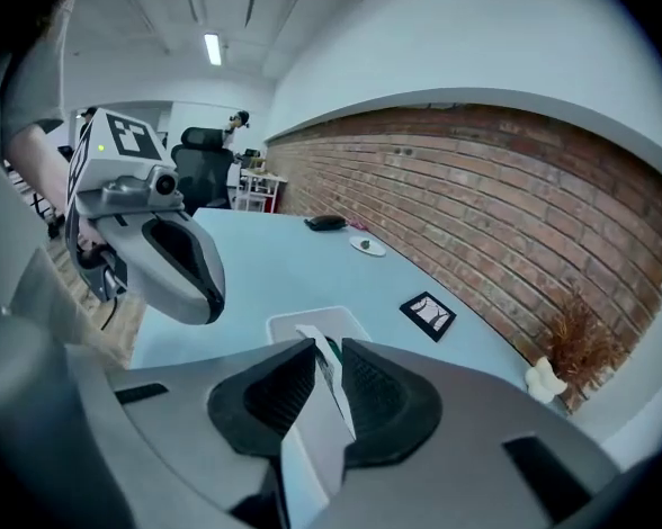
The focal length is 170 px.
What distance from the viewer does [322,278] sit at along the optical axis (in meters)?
0.42

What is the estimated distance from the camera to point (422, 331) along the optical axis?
0.34 meters

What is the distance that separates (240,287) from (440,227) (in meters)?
0.68

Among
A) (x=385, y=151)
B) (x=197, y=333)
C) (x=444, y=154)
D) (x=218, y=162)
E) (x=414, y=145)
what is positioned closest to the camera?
(x=197, y=333)

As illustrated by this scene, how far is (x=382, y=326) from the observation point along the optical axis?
32.8 cm

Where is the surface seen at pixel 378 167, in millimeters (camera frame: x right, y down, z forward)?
(260, -521, 816)

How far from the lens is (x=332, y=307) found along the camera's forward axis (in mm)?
249

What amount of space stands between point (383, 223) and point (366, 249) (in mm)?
266

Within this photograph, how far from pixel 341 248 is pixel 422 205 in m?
0.39

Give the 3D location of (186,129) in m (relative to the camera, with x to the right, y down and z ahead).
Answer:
(-1.104, -1.022, 0.825)

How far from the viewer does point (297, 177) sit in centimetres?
178.9

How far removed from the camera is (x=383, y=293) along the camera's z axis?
0.43 m

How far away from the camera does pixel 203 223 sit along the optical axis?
47.1 cm

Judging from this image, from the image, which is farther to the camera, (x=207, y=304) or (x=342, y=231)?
(x=342, y=231)

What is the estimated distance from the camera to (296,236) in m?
0.58

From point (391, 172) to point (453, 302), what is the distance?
646mm

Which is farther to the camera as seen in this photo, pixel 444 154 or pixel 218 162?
pixel 218 162

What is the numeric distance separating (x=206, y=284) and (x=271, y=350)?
0.207 ft

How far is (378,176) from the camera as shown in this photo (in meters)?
0.82

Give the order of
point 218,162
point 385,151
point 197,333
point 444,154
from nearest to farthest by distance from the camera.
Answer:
point 197,333 < point 444,154 < point 385,151 < point 218,162

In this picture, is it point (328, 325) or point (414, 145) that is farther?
point (414, 145)

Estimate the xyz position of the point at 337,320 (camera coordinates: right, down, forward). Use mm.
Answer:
(9, 79, 235)

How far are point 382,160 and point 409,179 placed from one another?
22.3 cm
